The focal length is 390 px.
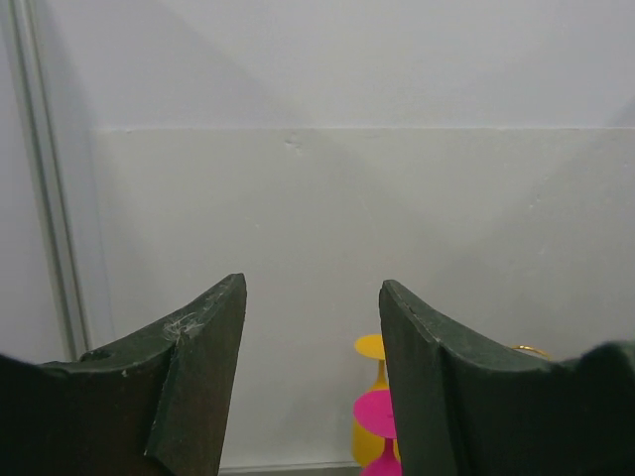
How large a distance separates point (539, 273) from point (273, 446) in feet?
1.835

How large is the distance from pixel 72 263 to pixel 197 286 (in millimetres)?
193

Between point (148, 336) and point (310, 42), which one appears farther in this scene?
point (310, 42)

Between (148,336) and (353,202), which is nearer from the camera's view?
(148,336)

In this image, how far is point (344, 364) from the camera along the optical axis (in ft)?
2.215

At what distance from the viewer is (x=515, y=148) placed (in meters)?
0.606

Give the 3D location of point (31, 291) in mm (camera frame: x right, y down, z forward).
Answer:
(-404, 73, 543)

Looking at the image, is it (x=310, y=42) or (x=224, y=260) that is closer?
(x=310, y=42)

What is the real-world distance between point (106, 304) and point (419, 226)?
52.5cm

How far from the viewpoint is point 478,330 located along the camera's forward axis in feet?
2.203

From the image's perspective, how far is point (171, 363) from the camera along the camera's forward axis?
0.074m

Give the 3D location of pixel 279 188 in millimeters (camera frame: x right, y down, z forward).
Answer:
(-60, -78, 605)

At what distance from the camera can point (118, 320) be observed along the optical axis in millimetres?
639

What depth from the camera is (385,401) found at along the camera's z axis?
1.333 feet

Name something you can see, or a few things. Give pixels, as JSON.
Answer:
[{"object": "yellow glass", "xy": [370, 346]}, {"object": "pink glass", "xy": [377, 426]}]

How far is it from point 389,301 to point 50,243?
2.024 feet

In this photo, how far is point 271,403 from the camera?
2.249 feet

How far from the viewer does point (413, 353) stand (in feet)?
0.321
